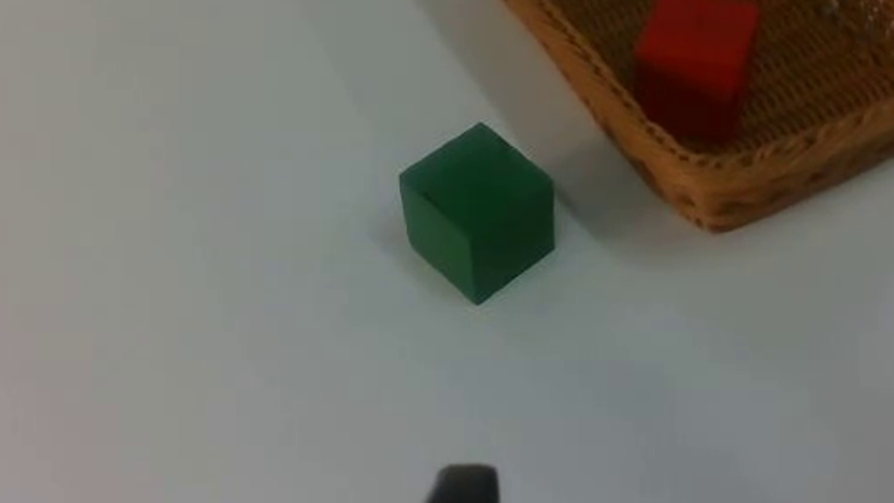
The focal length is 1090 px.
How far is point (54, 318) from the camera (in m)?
0.49
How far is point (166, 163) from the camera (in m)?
0.56
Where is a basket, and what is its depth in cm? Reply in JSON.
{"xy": [884, 34], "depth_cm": 57.1}
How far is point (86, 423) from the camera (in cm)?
45.8
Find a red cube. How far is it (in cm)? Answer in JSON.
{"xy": [696, 43], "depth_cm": 50.9}
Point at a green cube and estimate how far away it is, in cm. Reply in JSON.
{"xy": [475, 198], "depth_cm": 47.0}
